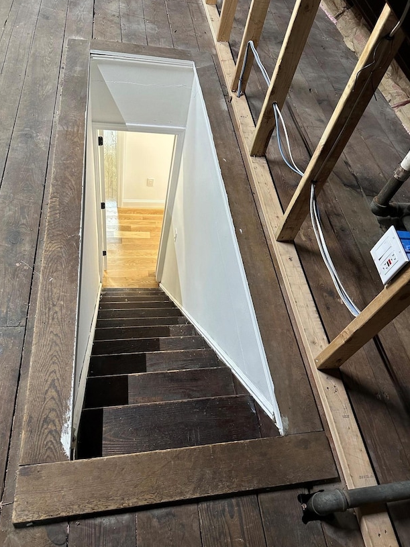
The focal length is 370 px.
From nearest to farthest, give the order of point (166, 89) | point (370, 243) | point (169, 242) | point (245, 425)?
point (245, 425)
point (370, 243)
point (166, 89)
point (169, 242)

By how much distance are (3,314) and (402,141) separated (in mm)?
2344

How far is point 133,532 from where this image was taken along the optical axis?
40.7 inches

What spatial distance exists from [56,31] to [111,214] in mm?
3285

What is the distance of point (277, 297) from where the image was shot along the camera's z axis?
1.55 m

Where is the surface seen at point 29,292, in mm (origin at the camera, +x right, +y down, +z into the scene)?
(-706, 79, 1500)

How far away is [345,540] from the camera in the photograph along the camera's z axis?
108 centimetres

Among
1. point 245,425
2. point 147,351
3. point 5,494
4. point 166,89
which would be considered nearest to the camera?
point 5,494

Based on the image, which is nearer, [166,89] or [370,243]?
[370,243]

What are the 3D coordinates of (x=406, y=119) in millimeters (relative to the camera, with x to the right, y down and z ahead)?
(1272, -975, 2344)

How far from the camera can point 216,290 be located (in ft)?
7.27

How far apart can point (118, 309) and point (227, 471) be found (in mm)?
2380

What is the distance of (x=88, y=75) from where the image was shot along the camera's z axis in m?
2.39

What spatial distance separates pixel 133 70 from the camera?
2.57m

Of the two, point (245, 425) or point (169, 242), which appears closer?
point (245, 425)

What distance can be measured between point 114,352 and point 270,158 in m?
1.42

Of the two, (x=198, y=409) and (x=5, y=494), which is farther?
(x=198, y=409)

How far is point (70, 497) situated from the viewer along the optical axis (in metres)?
1.05

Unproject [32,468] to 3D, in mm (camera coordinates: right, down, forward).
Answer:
(-502, 569, 1083)

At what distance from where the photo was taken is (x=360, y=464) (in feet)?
3.83

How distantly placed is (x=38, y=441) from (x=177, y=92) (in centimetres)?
247

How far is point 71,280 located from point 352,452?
121cm

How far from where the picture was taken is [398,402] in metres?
1.29
